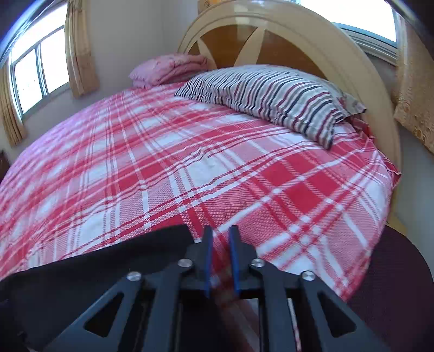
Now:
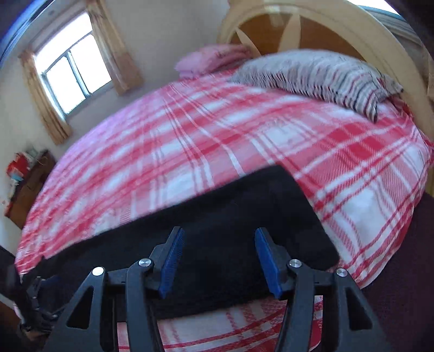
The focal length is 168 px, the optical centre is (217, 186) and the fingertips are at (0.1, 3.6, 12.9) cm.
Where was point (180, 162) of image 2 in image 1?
[99, 194]
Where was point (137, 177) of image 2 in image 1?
[63, 206]
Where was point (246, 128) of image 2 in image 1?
[171, 156]
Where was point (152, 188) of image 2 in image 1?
[70, 224]
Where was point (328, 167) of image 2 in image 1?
[252, 226]
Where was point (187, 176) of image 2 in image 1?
[100, 216]
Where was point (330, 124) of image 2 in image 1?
[269, 155]
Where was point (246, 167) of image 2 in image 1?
[153, 214]
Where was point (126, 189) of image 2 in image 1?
[53, 219]
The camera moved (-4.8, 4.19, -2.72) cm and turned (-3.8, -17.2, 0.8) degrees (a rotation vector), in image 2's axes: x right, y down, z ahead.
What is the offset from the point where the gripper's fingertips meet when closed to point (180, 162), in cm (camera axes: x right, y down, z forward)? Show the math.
Same point in image 1: (99, 194)
Lens distortion: too large to triangulate
Depth ≈ 27.9 cm
Right of the camera ≈ -6.3 cm
Down from the camera ≈ -4.1 cm
Offset = (right, down, depth) − fingertips = (-6.3, -4.1, 27.9) − (0.1, 3.6, 12.9) = (-6.4, -7.7, 15.0) cm
Between the fingers? no
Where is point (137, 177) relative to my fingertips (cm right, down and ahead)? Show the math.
Same point in image 1: (63, 206)
Lens distortion: too large to triangulate
Depth ≈ 31.2 cm
Right of the camera ≈ -16.4 cm
Down from the camera ≈ -1.7 cm
Offset = (right, down, depth) − fingertips = (-16.4, -1.7, 31.2) − (0.1, 3.6, 12.9) = (-16.5, -5.3, 18.3) cm
Between the fingers? no
